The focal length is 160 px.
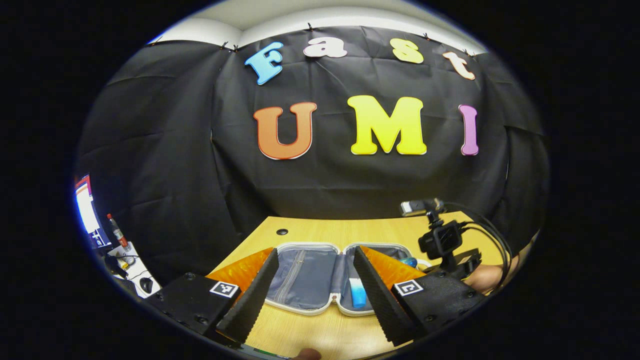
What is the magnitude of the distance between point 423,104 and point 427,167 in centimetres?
32.2

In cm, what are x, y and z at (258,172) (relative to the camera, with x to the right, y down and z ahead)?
(-29.5, -5.2, 72.7)

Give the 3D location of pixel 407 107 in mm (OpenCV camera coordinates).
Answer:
(371, -359, 526)

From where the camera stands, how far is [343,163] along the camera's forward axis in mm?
651

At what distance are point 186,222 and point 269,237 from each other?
454 mm

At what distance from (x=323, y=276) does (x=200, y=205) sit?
0.680m

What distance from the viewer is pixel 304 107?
623 mm

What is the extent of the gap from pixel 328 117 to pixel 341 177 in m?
0.295

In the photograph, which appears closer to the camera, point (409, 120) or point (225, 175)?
point (409, 120)

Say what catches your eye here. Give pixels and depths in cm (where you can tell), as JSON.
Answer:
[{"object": "suitcase", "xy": [300, 306]}, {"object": "tube", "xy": [358, 299], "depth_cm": 25.5}]

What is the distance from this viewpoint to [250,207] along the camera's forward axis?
78.8cm

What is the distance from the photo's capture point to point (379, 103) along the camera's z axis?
549mm

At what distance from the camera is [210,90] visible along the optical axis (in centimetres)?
57.5

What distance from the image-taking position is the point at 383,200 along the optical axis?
0.664 metres

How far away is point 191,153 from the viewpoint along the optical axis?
56.6 centimetres

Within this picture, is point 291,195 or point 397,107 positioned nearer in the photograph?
point 397,107

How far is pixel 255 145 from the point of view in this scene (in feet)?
2.296

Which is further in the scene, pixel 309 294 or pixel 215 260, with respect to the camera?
pixel 215 260
